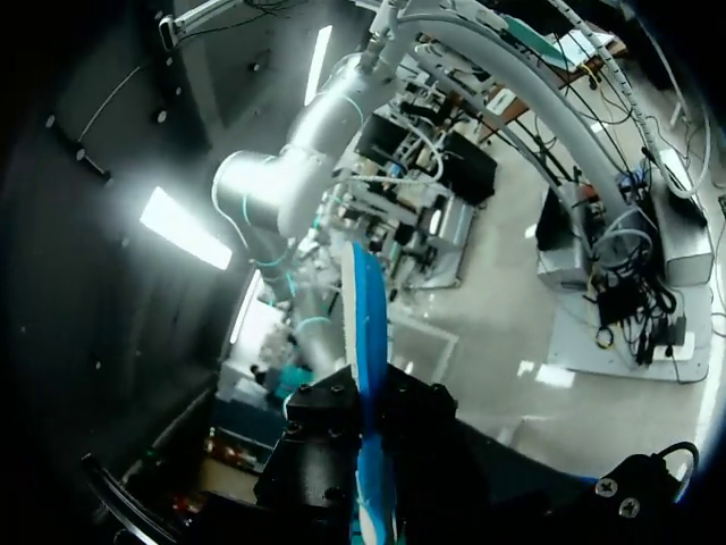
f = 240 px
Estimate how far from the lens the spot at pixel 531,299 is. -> 3.5ft.
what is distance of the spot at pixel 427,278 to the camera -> 7.1ft.
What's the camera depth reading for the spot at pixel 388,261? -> 10.7ft.
